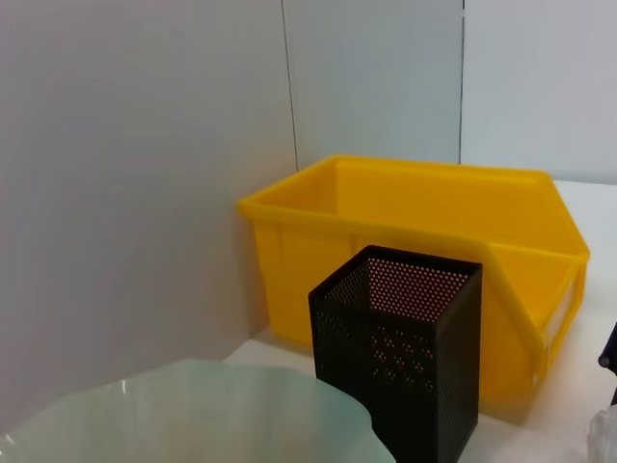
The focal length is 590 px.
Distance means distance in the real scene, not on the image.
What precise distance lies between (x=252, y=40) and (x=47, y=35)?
16.4 cm

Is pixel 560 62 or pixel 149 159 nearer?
pixel 149 159

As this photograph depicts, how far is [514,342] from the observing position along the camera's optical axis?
341mm

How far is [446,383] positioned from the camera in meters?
0.299

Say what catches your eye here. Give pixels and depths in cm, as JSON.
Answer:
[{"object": "pen holder", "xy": [401, 346], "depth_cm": 28.8}]

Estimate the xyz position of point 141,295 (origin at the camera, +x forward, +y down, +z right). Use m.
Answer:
(0.375, 0.039, -0.102)

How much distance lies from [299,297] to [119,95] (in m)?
0.190

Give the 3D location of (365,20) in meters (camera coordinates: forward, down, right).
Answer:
(0.561, -0.202, 0.061)

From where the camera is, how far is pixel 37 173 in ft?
1.002

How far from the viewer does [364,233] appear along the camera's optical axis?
14.67 inches

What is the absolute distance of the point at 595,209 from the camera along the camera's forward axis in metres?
0.680

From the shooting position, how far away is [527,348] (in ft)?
1.109

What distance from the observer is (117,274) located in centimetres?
35.6

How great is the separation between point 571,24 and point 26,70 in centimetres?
64.2

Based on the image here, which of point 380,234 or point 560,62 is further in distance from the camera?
point 560,62

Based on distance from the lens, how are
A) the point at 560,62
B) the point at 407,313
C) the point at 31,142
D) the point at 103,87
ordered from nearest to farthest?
the point at 31,142 < the point at 103,87 < the point at 407,313 < the point at 560,62

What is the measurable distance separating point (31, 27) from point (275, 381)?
8.83 inches

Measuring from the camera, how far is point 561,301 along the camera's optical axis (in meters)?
0.386
